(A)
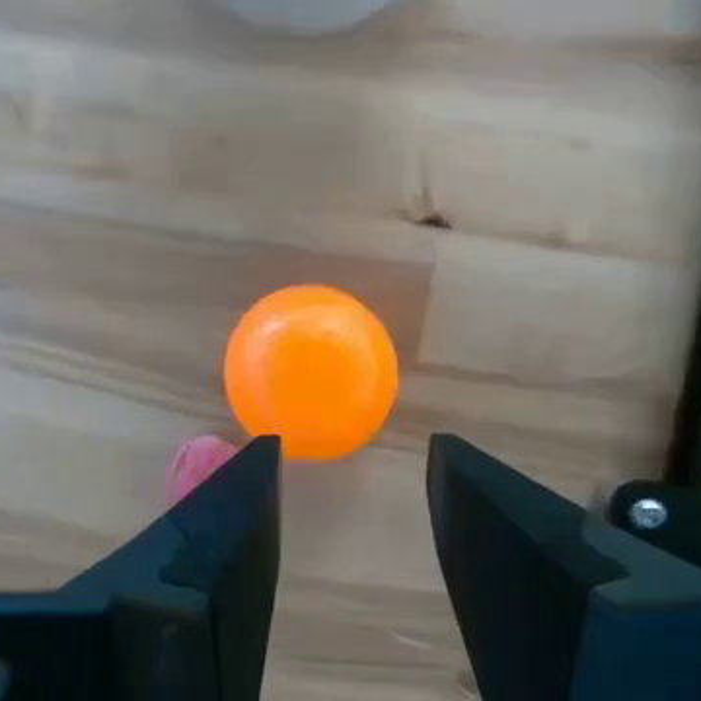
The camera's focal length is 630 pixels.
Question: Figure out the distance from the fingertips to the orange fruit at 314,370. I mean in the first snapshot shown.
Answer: Approximately 6.7 centimetres.

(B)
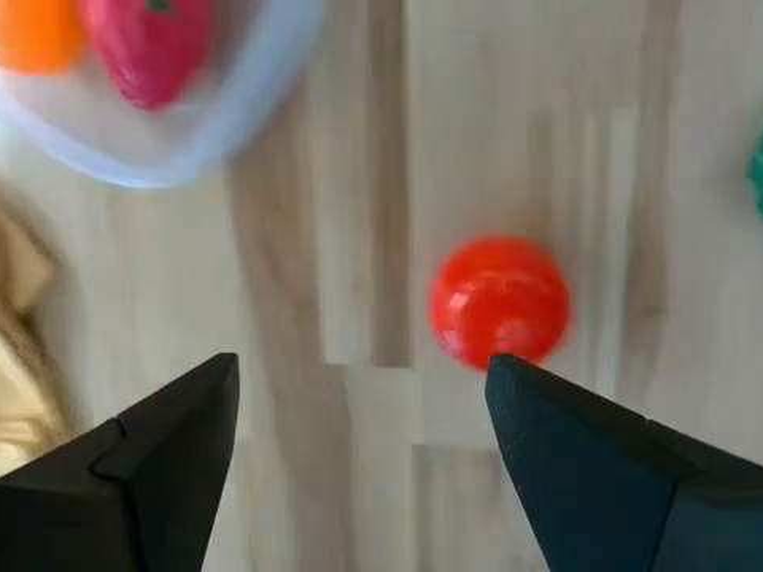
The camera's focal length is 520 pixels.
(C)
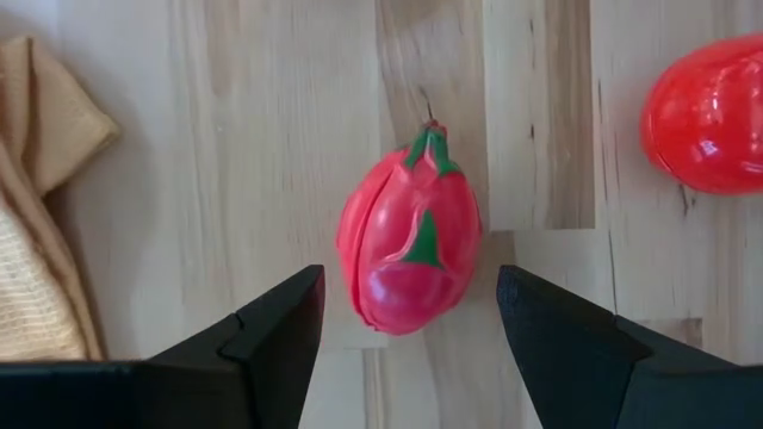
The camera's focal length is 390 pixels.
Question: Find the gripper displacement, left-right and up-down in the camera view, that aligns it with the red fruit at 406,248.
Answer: That's 0.4 centimetres left and 0.9 centimetres up.

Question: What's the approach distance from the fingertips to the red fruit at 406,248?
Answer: I'd say 0.5 centimetres.

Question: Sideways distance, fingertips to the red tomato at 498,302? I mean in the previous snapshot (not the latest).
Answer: Should be 5.3 centimetres right.

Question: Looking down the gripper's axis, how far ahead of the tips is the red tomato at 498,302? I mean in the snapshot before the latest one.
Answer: It's 8.2 centimetres.

